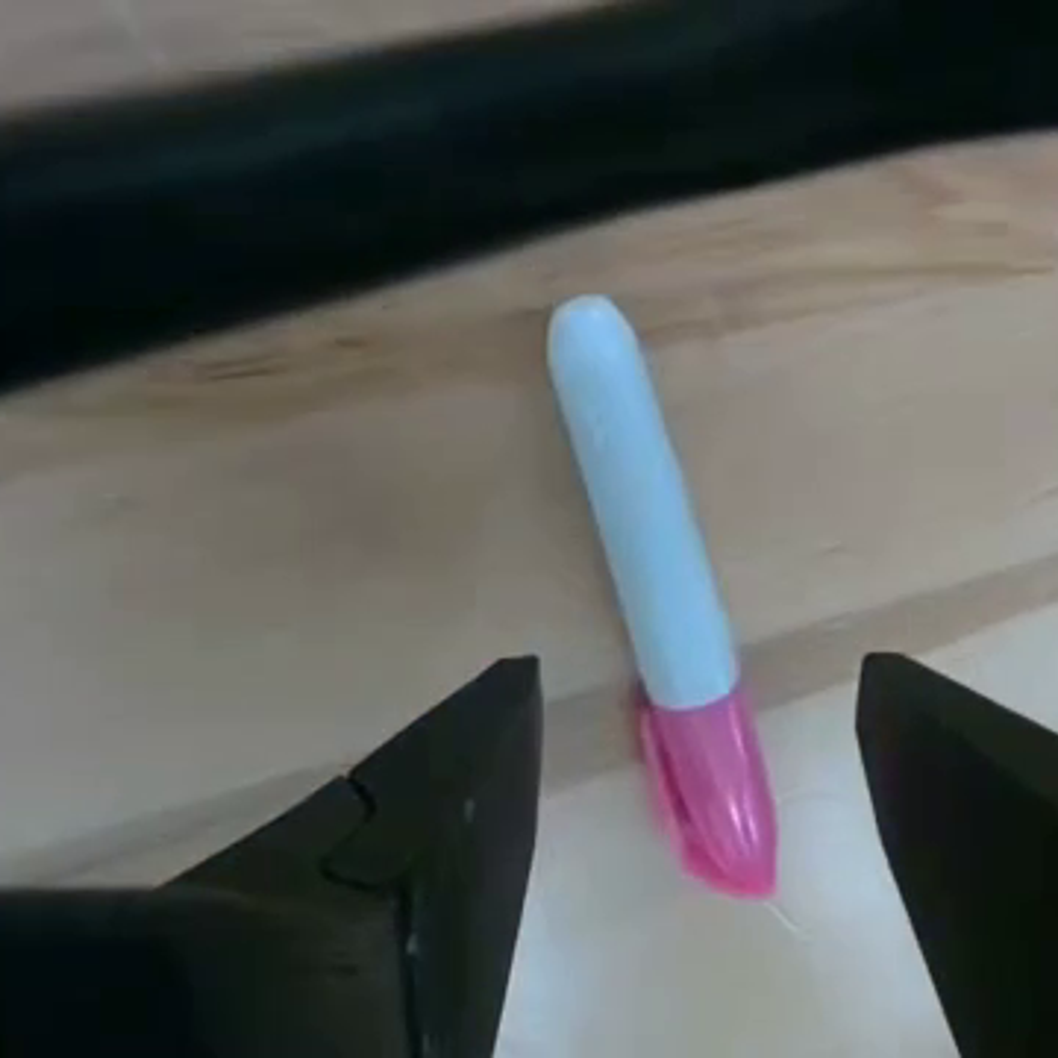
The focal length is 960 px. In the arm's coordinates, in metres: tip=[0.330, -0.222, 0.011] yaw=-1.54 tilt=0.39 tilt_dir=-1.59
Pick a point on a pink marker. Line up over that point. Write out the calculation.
Pink marker: at (662, 589)
Spot straight below the gripper: (669, 659)
Offset right in the picture ≈ -0.002 m
Offset up in the picture ≈ 0.010 m
Picture right, in the arm's axes = (cos(yaw), sin(yaw)) = (cos(-1.54), sin(-1.54)) = (0.031, -1.000)
Picture up, in the arm's axes = (-sin(yaw), cos(yaw)) = (1.000, 0.031)
Move = offset right * picture right + offset up * picture up = -0.002 * (0.031, -1.000) + 0.010 * (1.000, 0.031) = (0.010, 0.002) m
Goal = tip + move = (0.330, -0.222) + (0.010, 0.002) = (0.340, -0.220) m
Distance to move = sqrt(0.010^2 + 0.002^2) = 0.010 m
Already lined up (within 0.02 m)? 0.010 < 0.02, so yes
